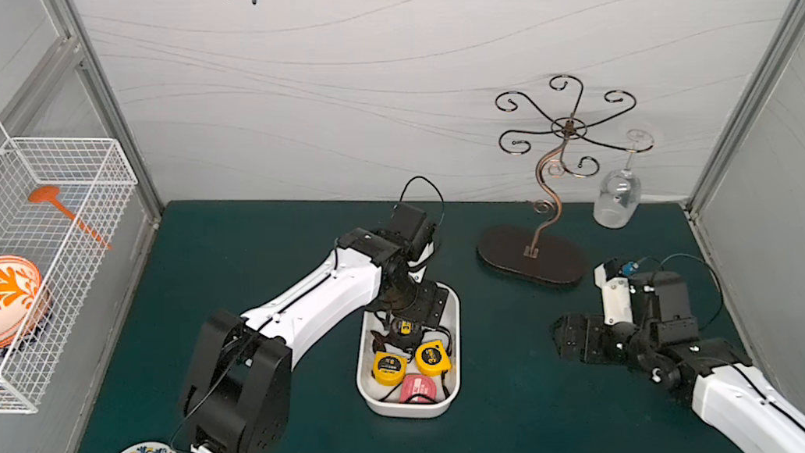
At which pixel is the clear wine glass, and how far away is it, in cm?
(619, 194), 96.6 cm
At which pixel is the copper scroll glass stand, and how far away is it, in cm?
(511, 251), 113.6 cm
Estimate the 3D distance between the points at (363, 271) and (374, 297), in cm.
4.2
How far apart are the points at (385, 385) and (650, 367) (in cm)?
43.9
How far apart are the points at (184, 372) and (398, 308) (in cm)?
34.6
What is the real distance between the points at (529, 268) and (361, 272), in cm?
55.2
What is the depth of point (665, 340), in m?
0.66
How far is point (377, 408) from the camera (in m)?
0.90
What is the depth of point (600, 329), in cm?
77.9
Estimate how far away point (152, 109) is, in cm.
106.9
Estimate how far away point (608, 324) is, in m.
0.78
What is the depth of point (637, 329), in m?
0.73
